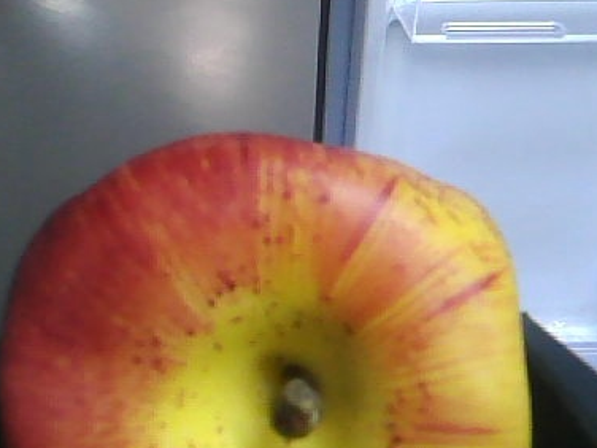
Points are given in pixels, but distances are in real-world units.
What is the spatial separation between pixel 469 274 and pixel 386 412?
18 millimetres

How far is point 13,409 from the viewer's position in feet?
0.29

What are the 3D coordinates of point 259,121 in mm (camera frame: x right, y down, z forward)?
(-119, -312, 2370)

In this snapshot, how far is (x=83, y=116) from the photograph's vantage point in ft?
7.80

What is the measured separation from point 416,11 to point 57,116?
2026mm

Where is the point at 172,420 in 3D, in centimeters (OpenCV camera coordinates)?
(-1.4, 2.2, 8.9)

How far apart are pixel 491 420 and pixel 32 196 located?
2130 mm

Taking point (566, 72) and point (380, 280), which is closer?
point (380, 280)

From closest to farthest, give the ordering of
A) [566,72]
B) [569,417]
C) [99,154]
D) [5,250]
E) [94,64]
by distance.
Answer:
[569,417], [566,72], [5,250], [99,154], [94,64]

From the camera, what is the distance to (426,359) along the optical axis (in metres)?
0.09

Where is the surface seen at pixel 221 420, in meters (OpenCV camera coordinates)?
(-0.009, 0.022, 0.091)

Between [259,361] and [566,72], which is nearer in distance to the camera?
[259,361]

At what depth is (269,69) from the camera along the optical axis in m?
2.62

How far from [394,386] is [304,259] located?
17 millimetres

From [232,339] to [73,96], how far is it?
2517 millimetres

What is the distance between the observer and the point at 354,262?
0.297 feet

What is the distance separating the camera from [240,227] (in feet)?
0.29

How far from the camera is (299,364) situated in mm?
93

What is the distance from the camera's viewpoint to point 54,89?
2.49 metres

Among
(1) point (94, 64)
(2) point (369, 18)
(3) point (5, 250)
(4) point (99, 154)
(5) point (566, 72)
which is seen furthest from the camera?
(1) point (94, 64)

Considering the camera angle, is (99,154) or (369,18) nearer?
(369,18)

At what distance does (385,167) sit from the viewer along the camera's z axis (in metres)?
0.10
